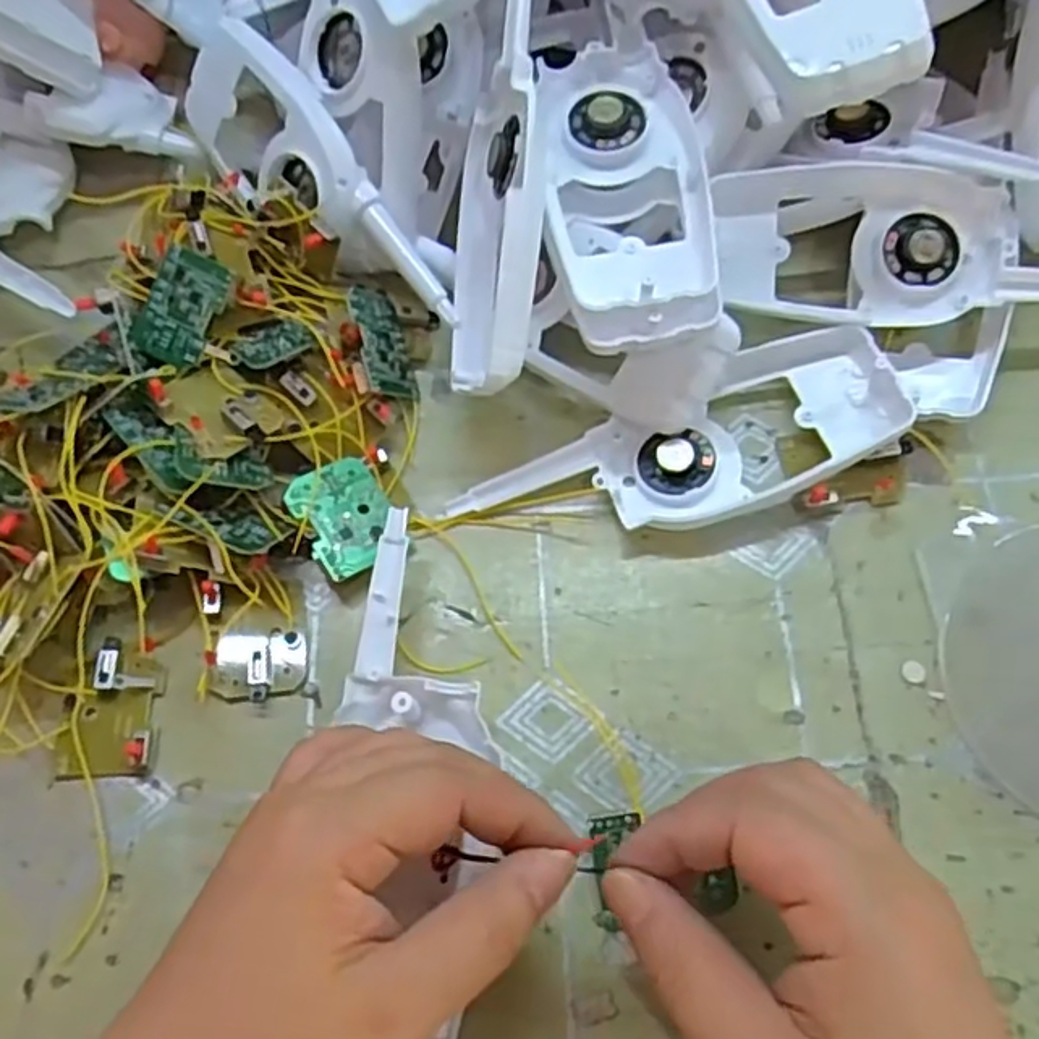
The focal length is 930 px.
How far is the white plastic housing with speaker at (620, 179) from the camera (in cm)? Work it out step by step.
Edge pixels: (594, 44), (624, 349)
Real size ~ 11.0 cm
Size in pixels = sqrt((624 - 594)**2 + (349 - 44)**2) = 306 px
Distance from the camera = focal length * real size / size in pixels = 930 * 11.0 / 306 = 33.4 cm
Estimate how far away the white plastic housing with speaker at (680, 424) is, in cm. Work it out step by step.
Edge pixels: (446, 504), (914, 418)
Real size ~ 17.4 cm
Size in pixels = sqrt((914 - 446)**2 + (504 - 418)**2) = 476 px
Distance from the camera = focal length * real size / size in pixels = 930 * 17.4 / 476 = 34.0 cm
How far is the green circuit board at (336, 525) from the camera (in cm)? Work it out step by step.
Edge pixels: (318, 468), (372, 567)
Real size ~ 4.1 cm
Size in pixels = sqrt((372 - 318)**2 + (567 - 468)**2) = 113 px
Distance from the camera = focal length * real size / size in pixels = 930 * 4.1 / 113 = 33.7 cm
